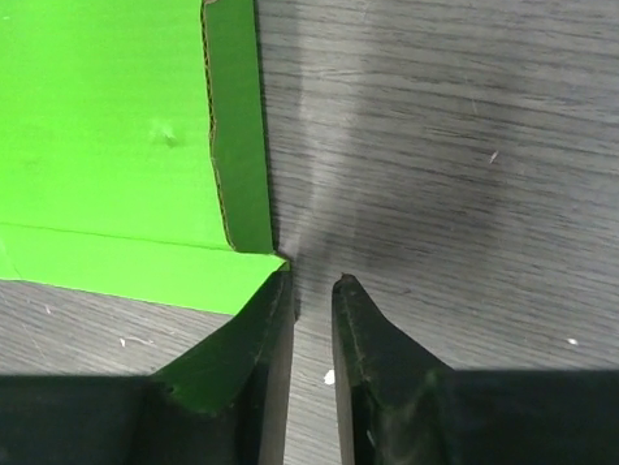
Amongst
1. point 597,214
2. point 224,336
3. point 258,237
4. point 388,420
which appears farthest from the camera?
point 258,237

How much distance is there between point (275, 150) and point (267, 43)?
0.090 feet

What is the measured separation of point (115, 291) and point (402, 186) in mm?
104

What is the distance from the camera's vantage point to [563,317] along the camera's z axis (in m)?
0.14

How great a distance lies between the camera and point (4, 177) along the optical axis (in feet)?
0.62

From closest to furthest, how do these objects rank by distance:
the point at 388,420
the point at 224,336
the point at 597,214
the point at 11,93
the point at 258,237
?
1. the point at 388,420
2. the point at 224,336
3. the point at 597,214
4. the point at 258,237
5. the point at 11,93

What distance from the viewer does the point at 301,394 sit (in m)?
0.18

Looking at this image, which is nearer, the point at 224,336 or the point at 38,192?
the point at 224,336

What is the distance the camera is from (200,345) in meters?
0.10

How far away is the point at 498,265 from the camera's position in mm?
138

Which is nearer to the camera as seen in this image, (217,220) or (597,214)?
(597,214)

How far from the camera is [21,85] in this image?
17.1cm

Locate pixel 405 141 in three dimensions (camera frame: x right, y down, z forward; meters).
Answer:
(0.023, -0.022, 0.136)

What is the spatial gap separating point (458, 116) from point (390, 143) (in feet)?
0.06

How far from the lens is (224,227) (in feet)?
0.49

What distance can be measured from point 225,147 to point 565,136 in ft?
0.26

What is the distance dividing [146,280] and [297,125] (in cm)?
7.3

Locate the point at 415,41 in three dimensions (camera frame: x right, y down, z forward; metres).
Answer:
(0.024, -0.043, 0.126)

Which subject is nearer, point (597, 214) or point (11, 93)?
point (597, 214)

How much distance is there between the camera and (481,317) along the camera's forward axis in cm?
14.6

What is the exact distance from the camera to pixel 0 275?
209 mm

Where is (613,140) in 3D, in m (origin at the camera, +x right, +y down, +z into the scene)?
(0.065, -0.020, 0.118)
